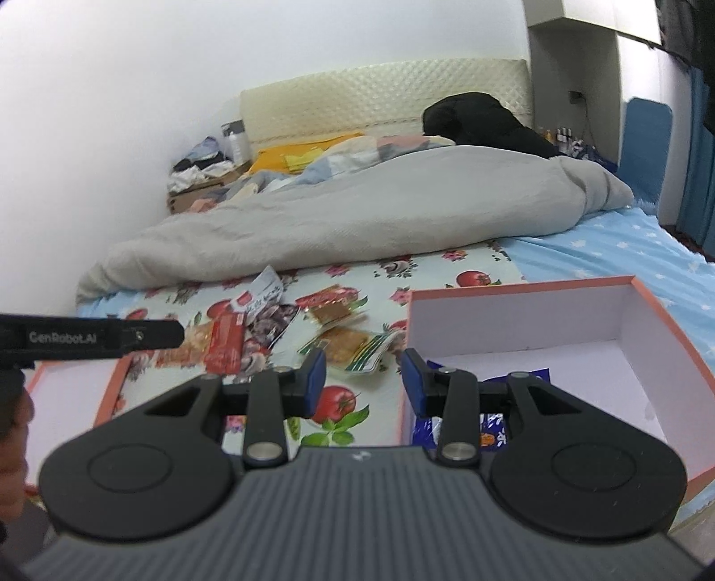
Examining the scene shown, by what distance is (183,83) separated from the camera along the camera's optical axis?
1792 mm

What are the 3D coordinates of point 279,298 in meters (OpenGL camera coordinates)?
(-0.160, -0.043, -0.625)

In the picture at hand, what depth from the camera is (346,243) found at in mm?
709

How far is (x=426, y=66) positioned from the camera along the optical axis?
165.3 cm

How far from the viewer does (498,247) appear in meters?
0.704

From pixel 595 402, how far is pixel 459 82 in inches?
74.73

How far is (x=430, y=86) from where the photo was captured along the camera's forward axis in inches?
67.27

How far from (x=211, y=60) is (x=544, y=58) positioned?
7.121 feet

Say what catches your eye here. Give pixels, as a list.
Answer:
- blue packet [492,429]

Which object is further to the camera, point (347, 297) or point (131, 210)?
point (131, 210)

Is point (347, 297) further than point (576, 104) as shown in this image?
No

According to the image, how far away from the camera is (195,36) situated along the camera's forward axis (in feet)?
5.288

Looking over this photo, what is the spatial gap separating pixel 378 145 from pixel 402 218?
0.475 m

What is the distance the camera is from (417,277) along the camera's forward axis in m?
0.657

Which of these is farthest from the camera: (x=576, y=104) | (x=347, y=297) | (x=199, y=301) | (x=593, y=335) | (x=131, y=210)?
(x=576, y=104)

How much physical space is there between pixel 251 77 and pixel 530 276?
2.055 m

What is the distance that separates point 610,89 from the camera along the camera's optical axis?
1265mm

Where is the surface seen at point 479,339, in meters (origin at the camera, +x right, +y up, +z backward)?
(0.164, -0.090, -0.443)
